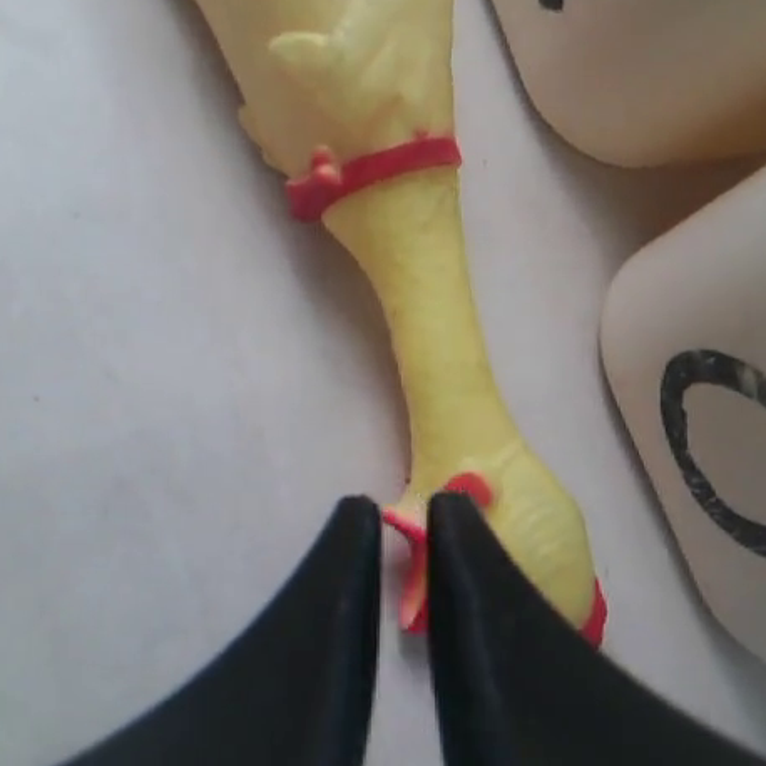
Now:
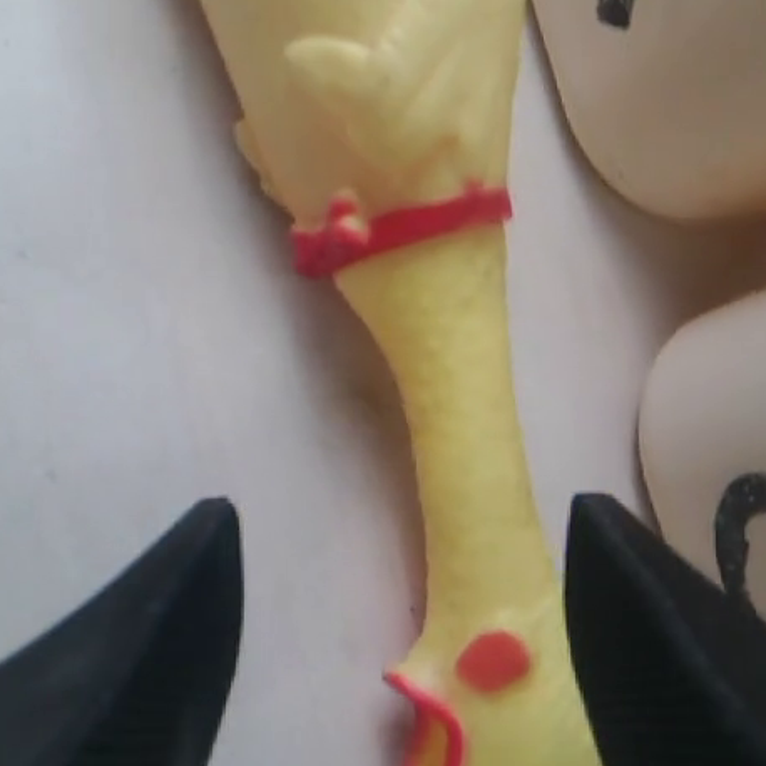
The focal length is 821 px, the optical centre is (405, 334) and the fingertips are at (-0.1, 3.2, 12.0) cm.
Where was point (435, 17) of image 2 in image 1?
[377, 9]
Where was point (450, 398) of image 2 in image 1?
[417, 300]
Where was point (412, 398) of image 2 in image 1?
[387, 303]
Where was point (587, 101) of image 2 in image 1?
[538, 73]
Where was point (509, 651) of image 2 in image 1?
[476, 488]
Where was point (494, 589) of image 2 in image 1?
[461, 441]
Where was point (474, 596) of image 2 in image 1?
[445, 447]
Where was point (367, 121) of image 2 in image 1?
[330, 89]
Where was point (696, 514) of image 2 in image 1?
[647, 398]
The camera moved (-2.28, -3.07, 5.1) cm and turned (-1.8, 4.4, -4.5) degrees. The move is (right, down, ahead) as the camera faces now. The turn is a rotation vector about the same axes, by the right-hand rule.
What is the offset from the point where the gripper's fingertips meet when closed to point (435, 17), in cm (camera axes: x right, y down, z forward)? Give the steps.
Match in image 1: (377, 9)
Lens distortion: small
Corrected for the turn = (377, 9) rotated by (1.8, -4.4, 4.5) degrees = (340, -26)
Shift in x = 340 − 435 = -95 px
Pixels from centre = 340 − 405 = -65 px
Depth = (focal length × move right − pixels from centre × move ahead) ÷ shift = (821 × (-2.28) − (-65) × 5.1) ÷ (-95) = (-1871.88 − (-331.5)) ÷ (-95) = -1540.38 ÷ (-95) = 16.2 cm
Right of the camera = (x − centre x) × depth ÷ focal length = (435 − 405) × 16.2 ÷ 821 = 0.6 cm
Down from the camera = (y − centre y) × depth ÷ focal length = (17 − 334) × 16.2 ÷ 821 = -6.3 cm
From the fingertips = (right, down, depth) − fingertips = (0.6, -6.3, 16.2) − (-0.1, 3.2, 12.0) = (0.7, -9.5, 4.2) cm
Is that point where the fingertips would close? no
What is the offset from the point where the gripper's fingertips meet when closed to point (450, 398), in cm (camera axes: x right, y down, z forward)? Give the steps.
Match in image 1: (417, 300)
Lens distortion: small
Corrected for the turn = (417, 300) rotated by (1.8, -4.4, 4.5) degrees = (358, 273)
Shift in y = 273 − 398 = -125 px
Pixels from centre = 273 − 334 = -61 px
Depth = (focal length × move down − pixels from centre × move ahead) ÷ shift = (821 × (-3.07) − (-61) × 5.1) ÷ (-125) = (-2520.47 − (-311.1)) ÷ (-125) = -2209.37 ÷ (-125) = 17.7 cm
Right of the camera = (x − centre x) × depth ÷ focal length = (450 − 405) × 17.7 ÷ 821 = 1.0 cm
Down from the camera = (y − centre y) × depth ÷ focal length = (398 − 334) × 17.7 ÷ 821 = 1.4 cm
From the fingertips = (right, down, depth) − fingertips = (1.0, 1.4, 17.7) − (-0.1, 3.2, 12.0) = (1.1, -1.8, 5.7) cm
Is that point where the fingertips would close? no
